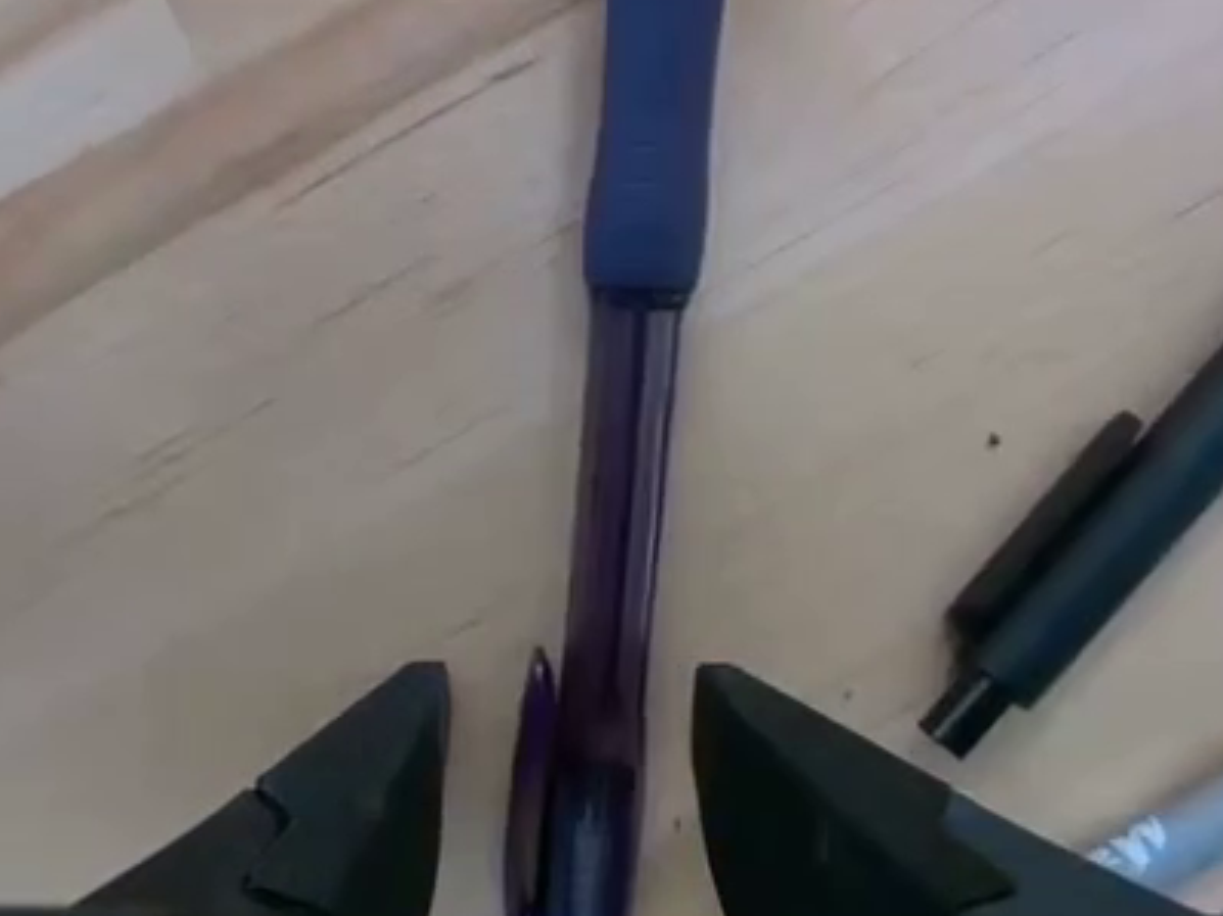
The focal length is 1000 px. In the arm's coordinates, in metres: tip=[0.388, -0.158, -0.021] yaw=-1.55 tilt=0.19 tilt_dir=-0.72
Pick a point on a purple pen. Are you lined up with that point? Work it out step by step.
Purple pen: at (614, 534)
Going straight down, the gripper lands at: (583, 715)
Offset right in the picture ≈ 0.000 m
Offset up in the picture ≈ 0.022 m
Picture right, in the arm's axes = (cos(yaw), sin(yaw)) = (cos(-1.55), sin(-1.55)) = (0.021, -1.000)
Picture up, in the arm's axes = (-sin(yaw), cos(yaw)) = (1.000, 0.021)
Move = offset right × picture right + offset up × picture up = 0.000 × (0.021, -1.000) + 0.022 × (1.000, 0.021) = (0.022, 0.000) m
Target = tip + move = (0.388, -0.158) + (0.022, 0.000) = (0.410, -0.158) m
Length of the move = √(0.022² + 0.000²) = 0.022 m
Lined up (within 0.02 m)? 0.022 ≥ 0.02, so no
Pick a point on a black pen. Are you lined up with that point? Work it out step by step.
Black pen: at (1221, 415)
Going straight down, the gripper lands at: (583, 715)
Offset right in the picture ≈ 0.062 m
Offset up in the picture ≈ 0.033 m
Picture right, in the arm's axes = (cos(yaw), sin(yaw)) = (cos(-1.55), sin(-1.55)) = (0.021, -1.000)
Picture up, in the arm's axes = (-sin(yaw), cos(yaw)) = (1.000, 0.021)
Move = offset right × picture right + offset up × picture up = 0.062 × (0.021, -1.000) + 0.033 × (1.000, 0.021) = (0.034, -0.061) m
Target = tip + move = (0.388, -0.158) + (0.034, -0.061) = (0.422, -0.219) m
Length of the move = √(0.034² + (-0.061)²) = 0.070 m
Lined up (within 0.02 m)? 0.070 ≥ 0.02, so no
